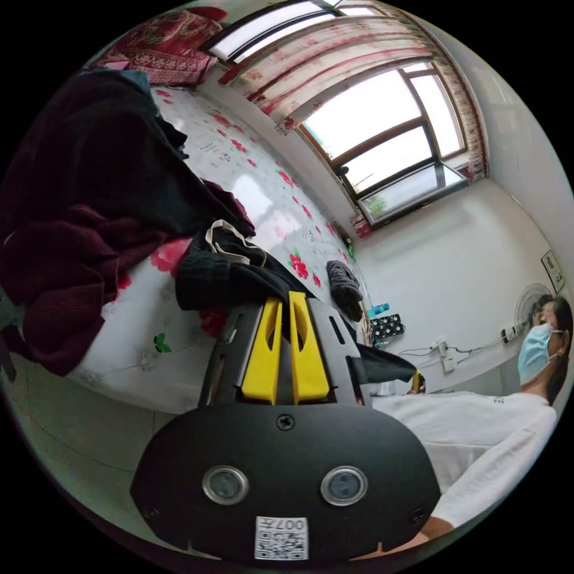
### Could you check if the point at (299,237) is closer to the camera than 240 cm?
Yes

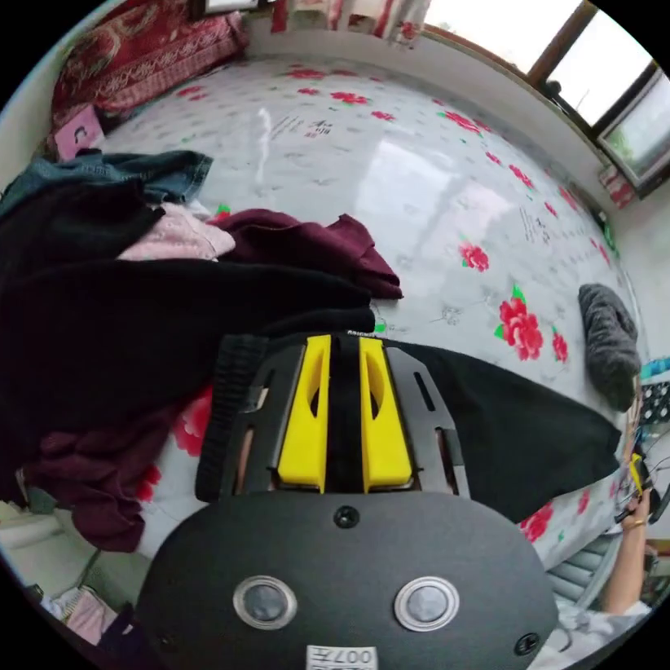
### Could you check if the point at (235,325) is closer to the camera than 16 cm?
No

